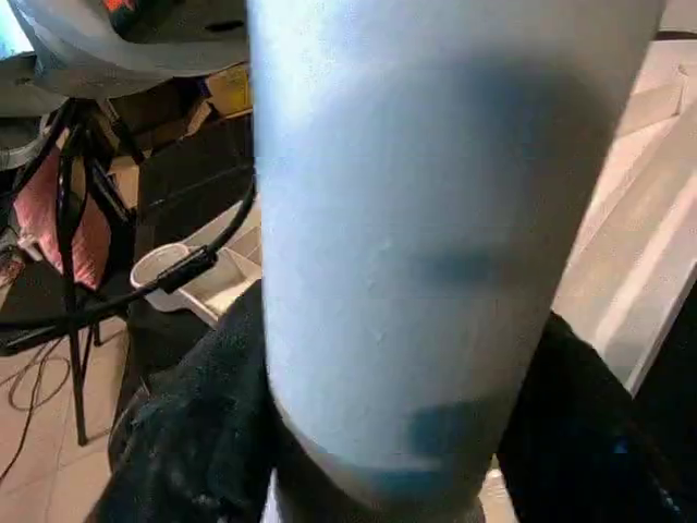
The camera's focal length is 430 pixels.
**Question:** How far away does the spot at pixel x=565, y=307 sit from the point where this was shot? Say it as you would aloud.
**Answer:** Twenty-three centimetres

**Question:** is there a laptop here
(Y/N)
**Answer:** N

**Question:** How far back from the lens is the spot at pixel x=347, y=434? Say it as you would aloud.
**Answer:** Six centimetres

